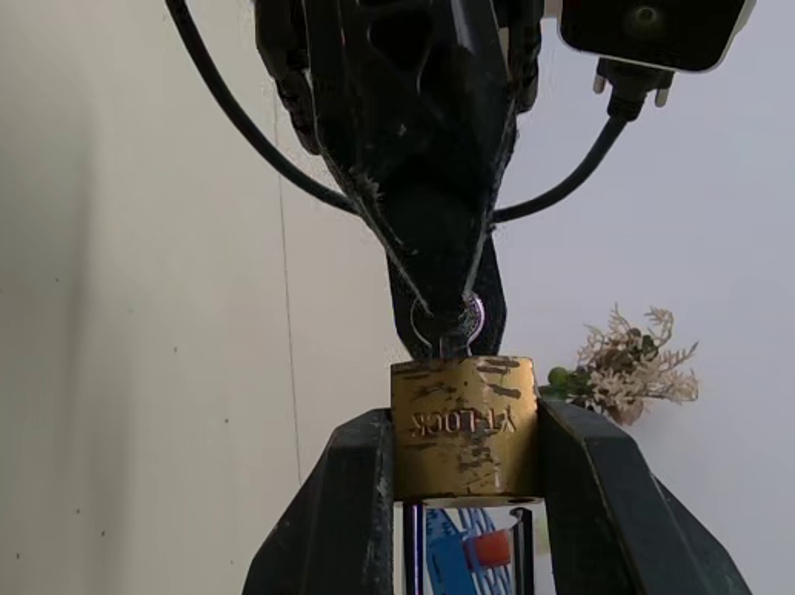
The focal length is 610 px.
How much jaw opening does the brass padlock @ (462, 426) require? That'd be about 2.2 cm.
